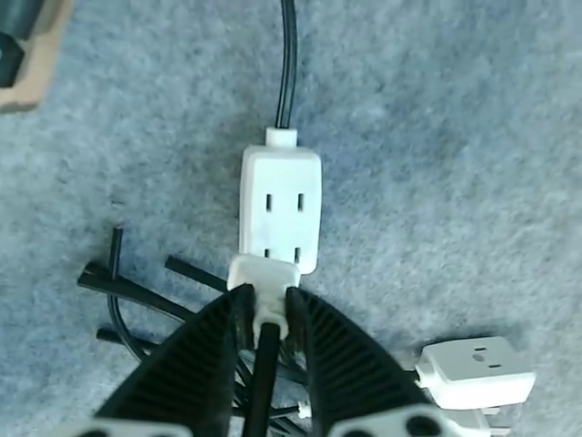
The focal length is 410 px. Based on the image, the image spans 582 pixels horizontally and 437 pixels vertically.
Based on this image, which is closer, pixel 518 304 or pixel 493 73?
pixel 493 73

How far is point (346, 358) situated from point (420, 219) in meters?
0.111

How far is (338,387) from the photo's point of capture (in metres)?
0.087

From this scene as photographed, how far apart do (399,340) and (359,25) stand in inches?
5.93

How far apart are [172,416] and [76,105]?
0.114 m

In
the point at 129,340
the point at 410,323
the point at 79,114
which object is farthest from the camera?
the point at 410,323

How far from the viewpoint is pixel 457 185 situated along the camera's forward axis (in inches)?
7.50

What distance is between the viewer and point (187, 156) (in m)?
0.158

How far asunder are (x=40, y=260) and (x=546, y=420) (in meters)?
0.295

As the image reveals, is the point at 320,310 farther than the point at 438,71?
No

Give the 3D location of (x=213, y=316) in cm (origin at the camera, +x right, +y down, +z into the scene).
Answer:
(-2.4, 2.6, 11.1)

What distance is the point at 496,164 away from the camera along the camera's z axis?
191 millimetres

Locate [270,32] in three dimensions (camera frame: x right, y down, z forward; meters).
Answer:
(-0.012, -0.069, 0.151)

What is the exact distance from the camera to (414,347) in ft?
0.709

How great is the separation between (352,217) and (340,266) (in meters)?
0.024

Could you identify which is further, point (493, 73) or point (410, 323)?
point (410, 323)

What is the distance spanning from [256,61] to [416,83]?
0.220ft

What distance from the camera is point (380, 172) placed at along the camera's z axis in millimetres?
181

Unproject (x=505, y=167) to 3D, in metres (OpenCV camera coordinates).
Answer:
(0.095, -0.024, 0.192)

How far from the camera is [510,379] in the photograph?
0.632 feet

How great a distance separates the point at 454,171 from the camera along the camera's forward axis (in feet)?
0.616

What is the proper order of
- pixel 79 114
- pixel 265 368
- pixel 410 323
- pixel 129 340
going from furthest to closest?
pixel 410 323 > pixel 129 340 > pixel 79 114 > pixel 265 368

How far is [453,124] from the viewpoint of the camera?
180 mm
